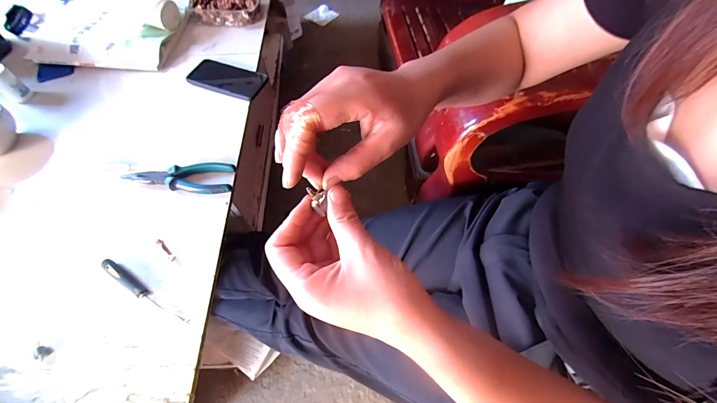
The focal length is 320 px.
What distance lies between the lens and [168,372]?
1.269ft

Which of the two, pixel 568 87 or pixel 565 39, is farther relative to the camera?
pixel 568 87

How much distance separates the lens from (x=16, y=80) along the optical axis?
58.7cm

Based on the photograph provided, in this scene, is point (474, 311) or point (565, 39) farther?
point (474, 311)

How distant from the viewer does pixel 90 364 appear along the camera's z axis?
0.391m

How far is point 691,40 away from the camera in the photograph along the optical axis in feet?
0.531

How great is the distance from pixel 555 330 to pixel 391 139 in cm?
27.9

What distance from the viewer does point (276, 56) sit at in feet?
3.805

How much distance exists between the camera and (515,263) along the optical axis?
1.269 feet

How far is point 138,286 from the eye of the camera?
1.406 feet

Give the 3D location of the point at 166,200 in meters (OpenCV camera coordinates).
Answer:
(-0.307, -0.002, 0.507)

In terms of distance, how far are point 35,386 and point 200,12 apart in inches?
28.51

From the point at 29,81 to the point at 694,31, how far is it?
0.949 metres

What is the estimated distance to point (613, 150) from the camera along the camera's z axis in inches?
8.58

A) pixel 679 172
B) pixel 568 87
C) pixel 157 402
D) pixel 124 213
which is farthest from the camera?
pixel 124 213

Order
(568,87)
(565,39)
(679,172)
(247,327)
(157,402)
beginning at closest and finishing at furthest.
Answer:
(679,172), (565,39), (157,402), (568,87), (247,327)

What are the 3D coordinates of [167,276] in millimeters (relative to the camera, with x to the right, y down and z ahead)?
(-269, 106, 446)

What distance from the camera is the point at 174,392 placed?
0.376 metres

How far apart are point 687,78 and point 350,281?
21.8cm

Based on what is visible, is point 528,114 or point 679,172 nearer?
point 679,172

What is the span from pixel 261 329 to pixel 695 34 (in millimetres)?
663

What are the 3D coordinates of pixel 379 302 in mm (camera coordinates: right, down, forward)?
(13, 63, 197)

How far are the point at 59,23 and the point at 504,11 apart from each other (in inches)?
36.46
